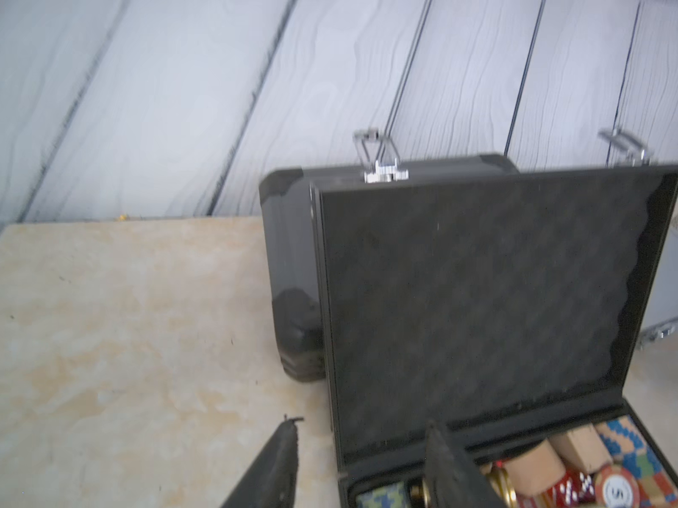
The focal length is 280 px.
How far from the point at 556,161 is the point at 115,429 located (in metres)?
0.64

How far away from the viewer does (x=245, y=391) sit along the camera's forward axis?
10.78 inches

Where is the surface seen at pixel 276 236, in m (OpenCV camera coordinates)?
(-0.056, -0.014, 0.264)

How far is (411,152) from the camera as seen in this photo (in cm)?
39.8

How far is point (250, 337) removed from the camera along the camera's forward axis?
1.005ft

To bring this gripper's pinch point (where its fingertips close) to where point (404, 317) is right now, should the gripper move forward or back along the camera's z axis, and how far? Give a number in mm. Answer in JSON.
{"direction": "forward", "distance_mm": 99}

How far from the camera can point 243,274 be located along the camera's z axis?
35.3 centimetres

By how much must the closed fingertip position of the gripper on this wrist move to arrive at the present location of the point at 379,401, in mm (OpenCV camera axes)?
(25, 47, 111)

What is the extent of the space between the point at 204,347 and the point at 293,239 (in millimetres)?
149

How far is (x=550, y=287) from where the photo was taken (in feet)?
0.69

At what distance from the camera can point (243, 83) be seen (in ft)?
1.02

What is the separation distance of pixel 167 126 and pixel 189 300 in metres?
0.18

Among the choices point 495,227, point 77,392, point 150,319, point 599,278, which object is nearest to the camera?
point 495,227

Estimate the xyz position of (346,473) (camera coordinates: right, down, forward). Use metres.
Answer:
(0.006, 0.149, 0.201)

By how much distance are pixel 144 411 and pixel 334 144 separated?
33.7 centimetres

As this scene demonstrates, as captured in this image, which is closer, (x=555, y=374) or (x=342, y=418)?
(x=342, y=418)

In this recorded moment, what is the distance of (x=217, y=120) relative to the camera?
33.3cm

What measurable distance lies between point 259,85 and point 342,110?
0.10 metres

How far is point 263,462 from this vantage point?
72 millimetres

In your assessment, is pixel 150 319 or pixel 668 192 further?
pixel 150 319

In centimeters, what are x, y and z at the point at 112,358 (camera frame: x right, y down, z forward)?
(-22.3, 9.7, 28.8)

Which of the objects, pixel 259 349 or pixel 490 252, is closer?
pixel 490 252

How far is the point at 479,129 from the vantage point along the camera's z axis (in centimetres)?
39.2

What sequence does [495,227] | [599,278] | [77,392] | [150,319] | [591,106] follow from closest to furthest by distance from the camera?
1. [495,227]
2. [599,278]
3. [77,392]
4. [150,319]
5. [591,106]

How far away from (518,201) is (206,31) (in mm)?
304

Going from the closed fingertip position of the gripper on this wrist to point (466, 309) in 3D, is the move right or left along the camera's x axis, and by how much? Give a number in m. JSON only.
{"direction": "right", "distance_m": 0.088}

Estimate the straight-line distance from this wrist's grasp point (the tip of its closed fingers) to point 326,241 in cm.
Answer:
9.5
